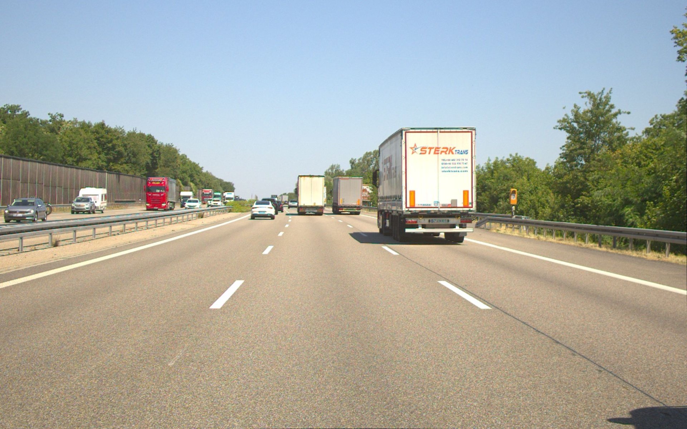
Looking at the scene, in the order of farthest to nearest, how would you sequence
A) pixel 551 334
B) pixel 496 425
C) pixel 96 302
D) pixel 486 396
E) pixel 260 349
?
pixel 96 302, pixel 551 334, pixel 260 349, pixel 486 396, pixel 496 425

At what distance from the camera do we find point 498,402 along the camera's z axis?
923cm

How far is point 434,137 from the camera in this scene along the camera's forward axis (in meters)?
41.3

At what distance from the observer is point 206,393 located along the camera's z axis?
959cm

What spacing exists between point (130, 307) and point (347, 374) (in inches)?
281

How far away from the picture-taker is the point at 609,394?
9606 millimetres

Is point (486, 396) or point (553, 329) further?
point (553, 329)

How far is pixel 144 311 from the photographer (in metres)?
16.3

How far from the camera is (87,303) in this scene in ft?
57.4

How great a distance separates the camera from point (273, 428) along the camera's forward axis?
8054 millimetres

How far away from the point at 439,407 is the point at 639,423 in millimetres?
1431

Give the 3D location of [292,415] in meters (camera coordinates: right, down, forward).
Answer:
(-0.34, 1.44, 8.61)

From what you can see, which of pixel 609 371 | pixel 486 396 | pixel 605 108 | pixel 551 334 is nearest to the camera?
pixel 486 396

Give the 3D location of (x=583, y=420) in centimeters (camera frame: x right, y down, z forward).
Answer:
(167, 144, 843)

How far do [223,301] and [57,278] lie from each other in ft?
20.5

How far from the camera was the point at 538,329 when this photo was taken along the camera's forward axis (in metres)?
14.5

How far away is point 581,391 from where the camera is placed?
31.9ft

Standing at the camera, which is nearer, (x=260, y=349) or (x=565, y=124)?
(x=260, y=349)

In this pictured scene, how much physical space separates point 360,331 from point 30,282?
9.34m

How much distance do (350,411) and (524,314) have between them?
782 cm

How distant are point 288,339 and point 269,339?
20 cm

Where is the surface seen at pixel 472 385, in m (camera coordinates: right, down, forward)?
(1.07, 1.43, 10.03)

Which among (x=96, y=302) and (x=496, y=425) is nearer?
(x=496, y=425)
